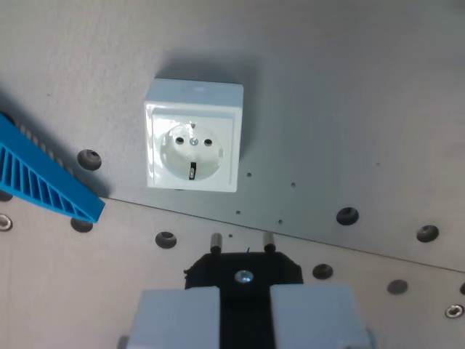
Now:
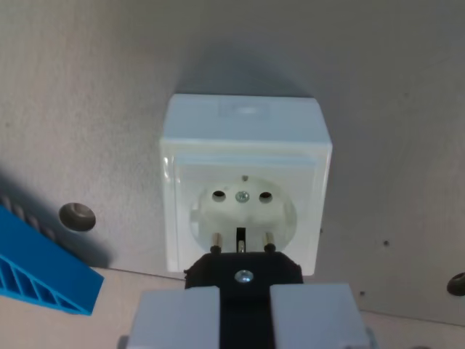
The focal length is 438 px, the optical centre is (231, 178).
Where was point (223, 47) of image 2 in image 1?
[185, 51]
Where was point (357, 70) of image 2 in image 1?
[268, 69]
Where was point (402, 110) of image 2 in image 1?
[297, 94]
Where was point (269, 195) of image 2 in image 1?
[211, 141]
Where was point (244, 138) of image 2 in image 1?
[193, 103]
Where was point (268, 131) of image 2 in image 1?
[208, 101]
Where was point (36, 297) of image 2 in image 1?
[61, 208]
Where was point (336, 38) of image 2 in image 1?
[254, 48]
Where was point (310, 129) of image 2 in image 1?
[233, 100]
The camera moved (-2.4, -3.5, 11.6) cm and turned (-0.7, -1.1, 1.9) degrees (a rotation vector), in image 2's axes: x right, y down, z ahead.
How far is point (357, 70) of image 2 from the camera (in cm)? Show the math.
In image 1: (268, 69)
Lens distortion: small
With the camera's turn undone = (268, 69) rotated by (0.7, 1.1, -1.9) degrees = (273, 62)
Parallax in x = 273 − 357 = -84 px
Pixels from centre = 273 − 231 = 42 px
Depth = (focal length × move right − pixels from centre × move ahead) / parallax = (438 × (-2.4) − 42 × 11.6) / (-84) = (-1051.2 − 487.2) / (-84) = -1538.4 / (-84) = 18.3 cm
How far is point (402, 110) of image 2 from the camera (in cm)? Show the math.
In image 1: (297, 94)
Lens distortion: small
With the camera's turn undone = (297, 94) rotated by (0.7, 1.1, -1.9) degrees = (303, 86)
Parallax in x = 303 − 402 = -99 px
Pixels from centre = 303 − 231 = 72 px
Depth = (focal length × move right − pixels from centre × move ahead) / parallax = (438 × (-2.4) − 72 × 11.6) / (-99) = (-1051.2 − 835.2) / (-99) = -1886.4 / (-99) = 19.1 cm
